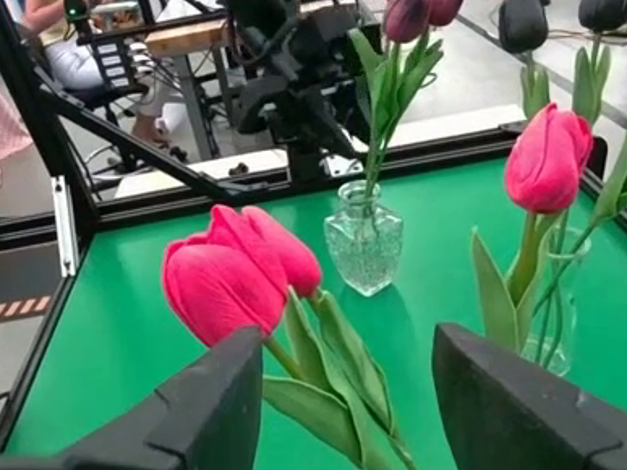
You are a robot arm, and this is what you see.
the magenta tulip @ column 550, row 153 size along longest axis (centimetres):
4.5
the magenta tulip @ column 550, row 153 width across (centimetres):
3.0
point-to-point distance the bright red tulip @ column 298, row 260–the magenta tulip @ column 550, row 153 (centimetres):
11.6
